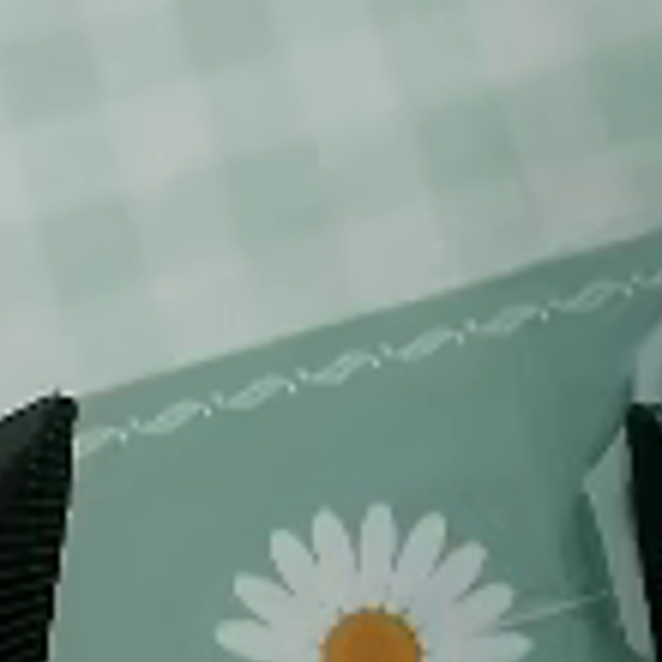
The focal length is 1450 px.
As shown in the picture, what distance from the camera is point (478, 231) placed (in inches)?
22.93

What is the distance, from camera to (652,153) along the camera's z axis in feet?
1.92

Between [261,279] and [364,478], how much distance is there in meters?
0.09

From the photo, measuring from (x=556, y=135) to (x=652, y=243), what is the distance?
5.9cm

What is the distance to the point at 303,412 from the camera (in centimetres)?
57.5

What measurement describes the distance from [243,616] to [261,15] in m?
0.24

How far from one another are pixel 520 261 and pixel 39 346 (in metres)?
0.20

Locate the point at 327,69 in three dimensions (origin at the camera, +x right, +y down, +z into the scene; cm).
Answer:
(-0.1, -10.9, 59.6)

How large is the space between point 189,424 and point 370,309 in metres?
0.08

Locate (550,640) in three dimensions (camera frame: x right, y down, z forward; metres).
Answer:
(0.084, 0.118, 0.559)

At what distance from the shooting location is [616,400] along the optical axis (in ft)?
1.87

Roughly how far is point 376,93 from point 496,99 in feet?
0.16

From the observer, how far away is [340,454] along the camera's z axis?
0.57 metres

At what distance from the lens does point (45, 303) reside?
1.923 ft

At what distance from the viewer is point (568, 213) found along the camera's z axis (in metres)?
0.58

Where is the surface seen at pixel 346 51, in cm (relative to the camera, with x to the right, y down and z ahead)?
(0.6, -11.7, 59.7)

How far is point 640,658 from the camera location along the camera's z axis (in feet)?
1.82

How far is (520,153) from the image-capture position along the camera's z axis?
1.925 feet
